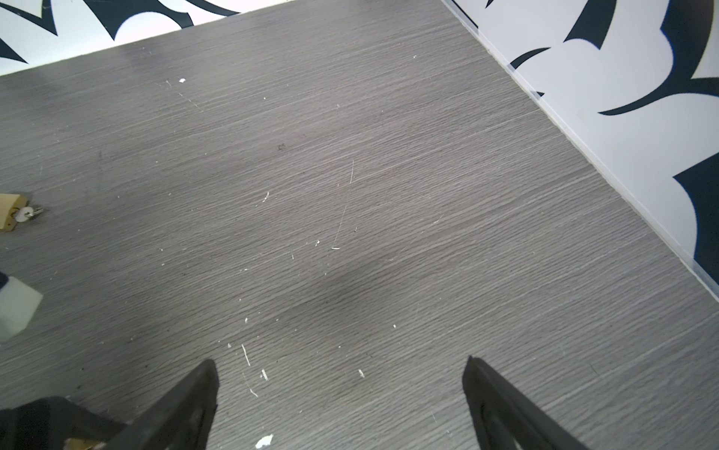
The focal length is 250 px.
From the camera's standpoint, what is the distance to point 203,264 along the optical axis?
23.4cm

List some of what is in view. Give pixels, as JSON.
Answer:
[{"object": "brass padlock", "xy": [9, 218]}]

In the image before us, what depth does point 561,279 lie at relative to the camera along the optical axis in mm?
222

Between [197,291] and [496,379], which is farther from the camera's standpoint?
[197,291]

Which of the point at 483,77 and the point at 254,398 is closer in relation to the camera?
the point at 254,398

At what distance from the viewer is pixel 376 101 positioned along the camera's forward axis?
0.312 m

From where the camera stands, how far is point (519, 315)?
21.1 centimetres

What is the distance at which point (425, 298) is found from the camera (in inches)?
8.57

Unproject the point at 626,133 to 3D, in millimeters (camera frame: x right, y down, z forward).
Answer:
(319, -99, 284)

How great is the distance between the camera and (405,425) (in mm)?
183

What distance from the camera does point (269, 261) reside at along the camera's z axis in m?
0.234

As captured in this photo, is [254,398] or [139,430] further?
[254,398]

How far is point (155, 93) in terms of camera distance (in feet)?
1.066

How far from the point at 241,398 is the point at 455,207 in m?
0.244

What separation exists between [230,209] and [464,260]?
0.759 feet

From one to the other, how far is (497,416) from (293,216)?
0.210m

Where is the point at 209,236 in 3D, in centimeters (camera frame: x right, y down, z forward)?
(-12.9, 0.8, 24.5)

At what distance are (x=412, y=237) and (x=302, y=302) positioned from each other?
116 millimetres
